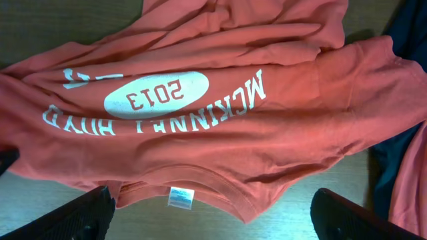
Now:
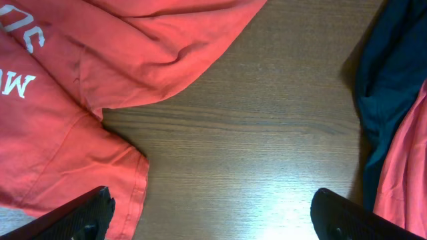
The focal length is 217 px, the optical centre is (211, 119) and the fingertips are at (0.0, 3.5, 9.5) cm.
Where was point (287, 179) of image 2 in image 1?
[296, 200]
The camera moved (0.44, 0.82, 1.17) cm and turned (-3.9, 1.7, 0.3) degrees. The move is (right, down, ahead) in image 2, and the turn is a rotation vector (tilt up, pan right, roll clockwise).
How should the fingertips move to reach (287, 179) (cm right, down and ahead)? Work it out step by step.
In image 1: (296, 200)
Lens distortion: small
With the camera's turn undone = (296, 200) rotated by (3.9, -1.7, -0.3) degrees = (287, 182)
Disparity in y = 182 - 179 = 3 px, too small to triangulate
Estimated depth ≈ 32.3 cm
Right of the camera = (x - centre x) × depth / focal length = (287 - 211) × 32.3 / 217 = 11.3 cm
Down from the camera = (y - centre y) × depth / focal length = (179 - 119) × 32.3 / 217 = 8.9 cm
Offset = (right, down, depth) - fingertips = (11.3, 8.9, 32.3) - (0.0, 3.5, 9.5) = (11.3, 5.4, 22.8) cm
Between the fingers? no
